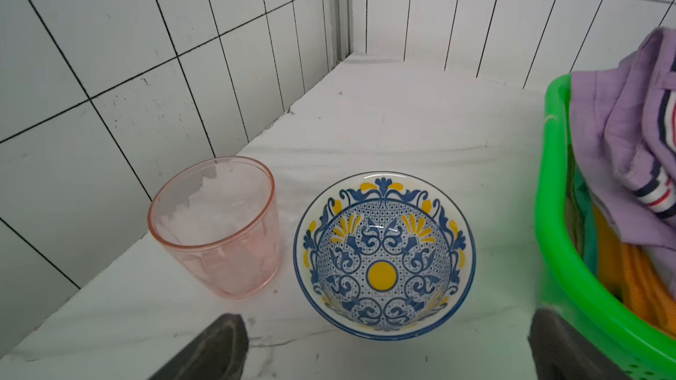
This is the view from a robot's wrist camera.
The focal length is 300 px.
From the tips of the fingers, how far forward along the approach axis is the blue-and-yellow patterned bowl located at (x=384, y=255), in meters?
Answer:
0.115
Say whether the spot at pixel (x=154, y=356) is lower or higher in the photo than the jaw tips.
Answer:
lower
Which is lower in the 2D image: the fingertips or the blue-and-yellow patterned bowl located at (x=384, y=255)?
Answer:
the fingertips
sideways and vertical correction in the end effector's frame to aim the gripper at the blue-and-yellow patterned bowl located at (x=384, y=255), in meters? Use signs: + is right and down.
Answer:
[0.011, 0.089]
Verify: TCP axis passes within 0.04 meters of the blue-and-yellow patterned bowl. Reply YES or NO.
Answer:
NO
